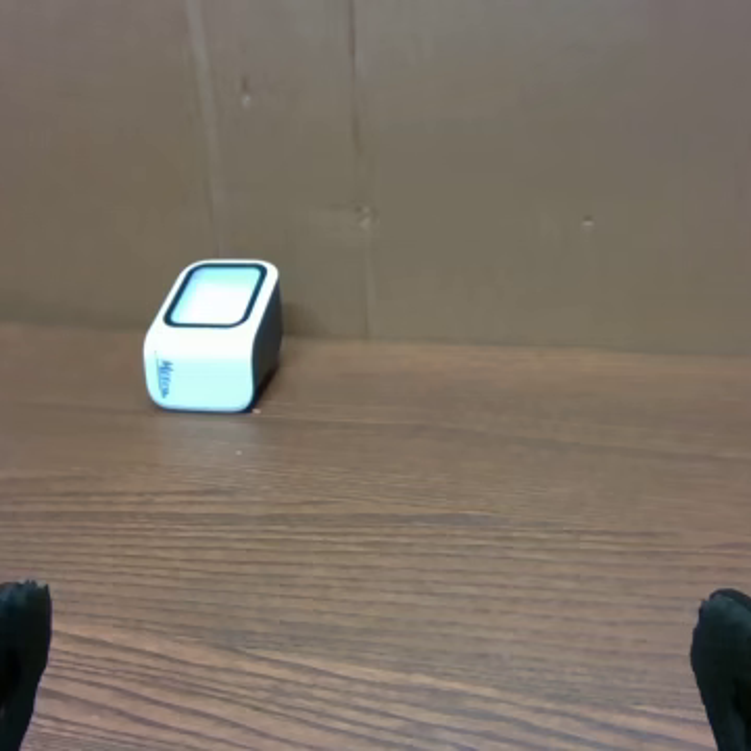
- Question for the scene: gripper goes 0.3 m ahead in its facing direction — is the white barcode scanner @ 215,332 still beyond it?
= Yes
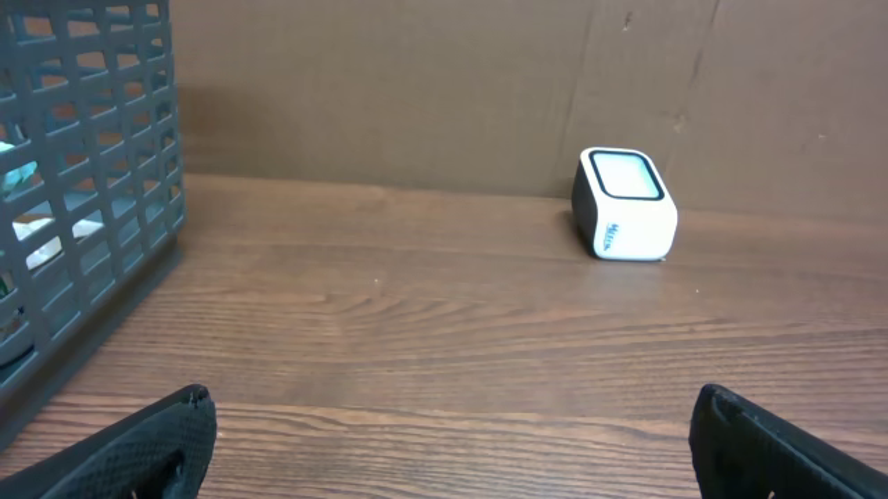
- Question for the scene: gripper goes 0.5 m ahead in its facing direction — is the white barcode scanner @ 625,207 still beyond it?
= No
